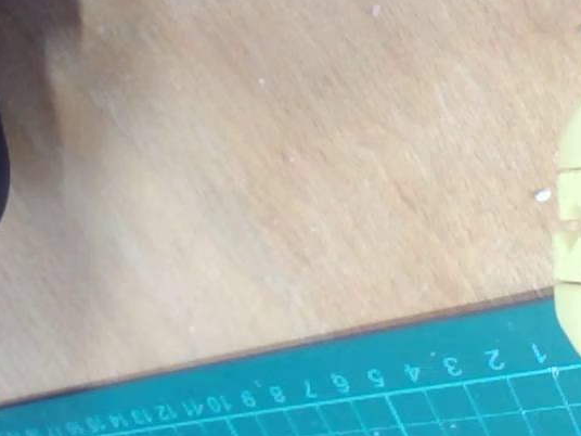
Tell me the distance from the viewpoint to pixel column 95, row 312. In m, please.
0.365 metres or so.

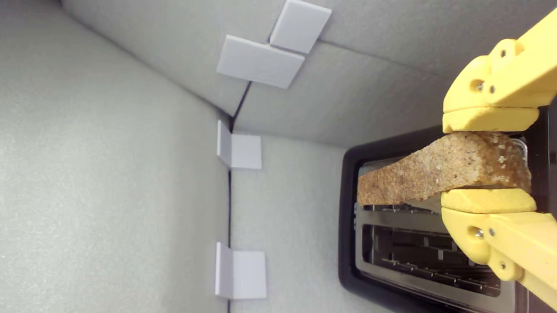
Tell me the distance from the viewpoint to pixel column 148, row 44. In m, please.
0.457 metres or so.

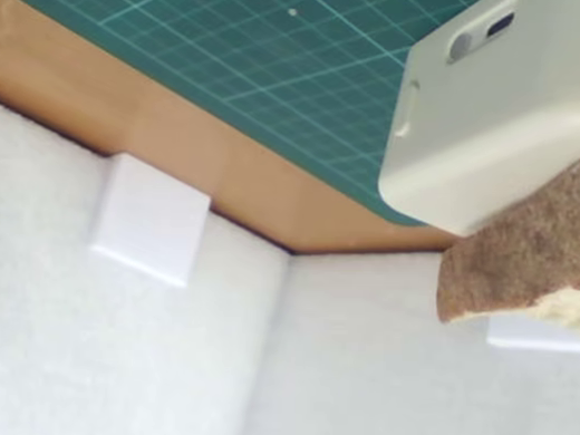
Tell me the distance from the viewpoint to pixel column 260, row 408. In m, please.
0.590 metres or so.

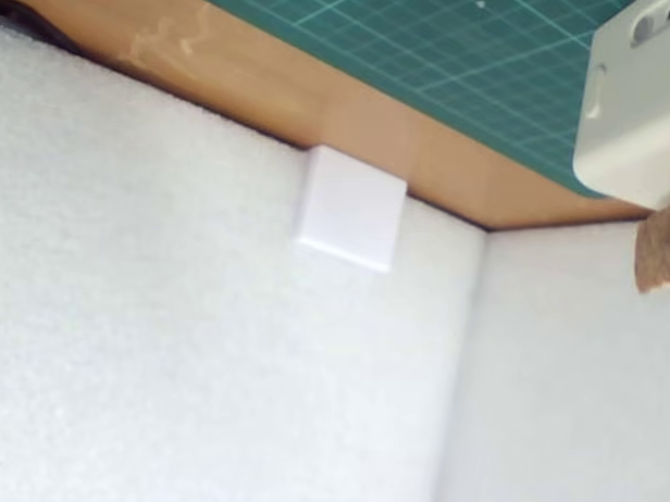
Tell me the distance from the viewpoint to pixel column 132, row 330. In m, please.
0.476 metres or so.

